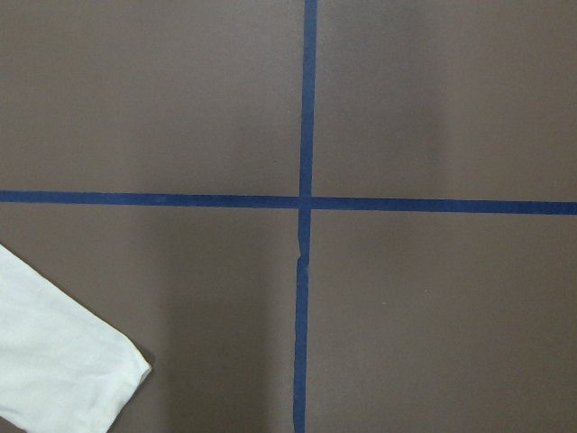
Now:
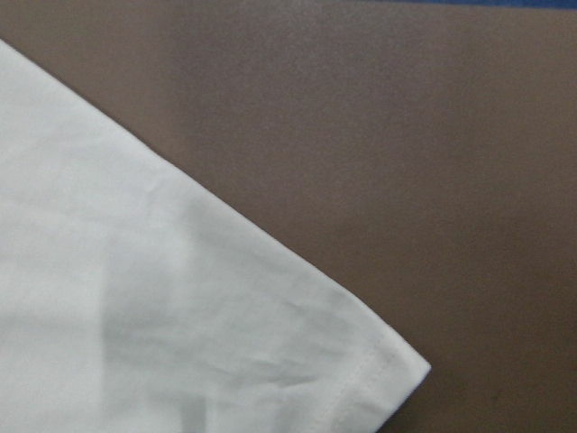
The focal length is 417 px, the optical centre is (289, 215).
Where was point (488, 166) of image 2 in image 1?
[183, 277]
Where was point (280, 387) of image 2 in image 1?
[95, 376]
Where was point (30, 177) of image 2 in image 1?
out of view
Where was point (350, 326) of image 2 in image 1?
[123, 349]
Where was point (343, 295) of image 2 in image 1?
[119, 336]
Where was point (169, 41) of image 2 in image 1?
[45, 224]
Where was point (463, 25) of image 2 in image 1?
[170, 215]
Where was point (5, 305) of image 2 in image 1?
out of view
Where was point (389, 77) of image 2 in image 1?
[139, 238]
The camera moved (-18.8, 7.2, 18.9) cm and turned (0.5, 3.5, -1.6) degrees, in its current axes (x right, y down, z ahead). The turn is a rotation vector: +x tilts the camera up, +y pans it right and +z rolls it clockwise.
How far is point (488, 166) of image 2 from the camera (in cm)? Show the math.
Match in image 1: (183, 277)
Lens distortion: small
Without the rotation = (183, 277) rotated by (-0.5, -3.5, 1.6) degrees = (153, 278)
Parallax in x = 153 - 488 = -335 px
Pixels from centre = 153 - 289 = -136 px
Depth = (focal length * move right - pixels from centre * move ahead) / parallax = (417 * (-18.8) - (-136) * 18.9) / (-335) = (-7839.6 - (-2570.4)) / (-335) = -5269.2 / (-335) = 15.7 cm
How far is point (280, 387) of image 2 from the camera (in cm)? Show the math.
Match in image 1: (95, 376)
Lens distortion: small
Without the rotation = (95, 376) rotated by (-0.5, -3.5, 1.6) degrees = (58, 379)
Parallax in x = 58 - 280 = -222 px
Pixels from centre = 58 - 289 = -231 px
Depth = (focal length * move right - pixels from centre * move ahead) / parallax = (417 * (-18.8) - (-231) * 18.9) / (-222) = (-7839.6 - (-4365.9)) / (-222) = -3473.7 / (-222) = 15.6 cm
